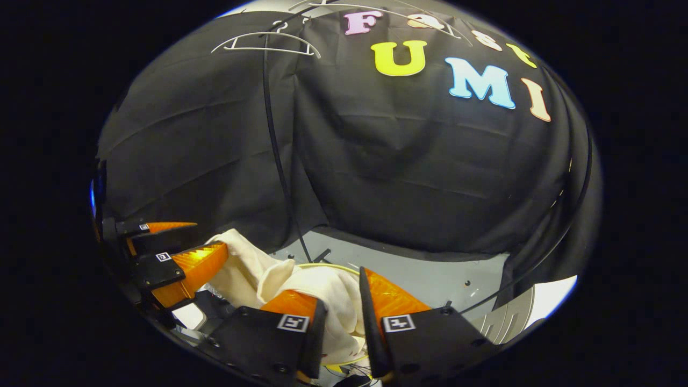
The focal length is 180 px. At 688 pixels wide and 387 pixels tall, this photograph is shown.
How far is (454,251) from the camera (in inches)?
33.94

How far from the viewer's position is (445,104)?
1.590 ft

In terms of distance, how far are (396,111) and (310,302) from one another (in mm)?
709

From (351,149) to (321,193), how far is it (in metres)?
0.270

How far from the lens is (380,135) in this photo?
0.626 m

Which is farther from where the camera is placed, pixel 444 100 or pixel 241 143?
pixel 241 143

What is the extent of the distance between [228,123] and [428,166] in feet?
2.810

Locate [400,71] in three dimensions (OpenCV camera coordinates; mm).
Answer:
(228, -602, 511)

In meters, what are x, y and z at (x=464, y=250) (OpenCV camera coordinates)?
(0.737, 0.375, 0.842)

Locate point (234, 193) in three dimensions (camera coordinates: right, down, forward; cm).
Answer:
(-52.9, -2.4, 69.5)

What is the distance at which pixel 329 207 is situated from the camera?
0.803 m

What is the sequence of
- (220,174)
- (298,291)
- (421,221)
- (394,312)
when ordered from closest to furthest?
1. (394,312)
2. (298,291)
3. (220,174)
4. (421,221)

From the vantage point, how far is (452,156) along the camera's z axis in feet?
1.913

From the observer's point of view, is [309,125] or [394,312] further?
[309,125]

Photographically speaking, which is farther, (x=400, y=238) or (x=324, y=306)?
(x=400, y=238)

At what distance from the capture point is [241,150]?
2.097 ft

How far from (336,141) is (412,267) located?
0.919 meters

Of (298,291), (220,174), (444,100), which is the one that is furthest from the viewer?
(220,174)

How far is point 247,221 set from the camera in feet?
2.609

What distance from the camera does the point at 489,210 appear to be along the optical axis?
654 mm

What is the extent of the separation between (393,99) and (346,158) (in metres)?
0.351

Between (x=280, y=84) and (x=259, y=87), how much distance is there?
0.368ft

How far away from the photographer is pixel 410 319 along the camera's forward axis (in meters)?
0.062
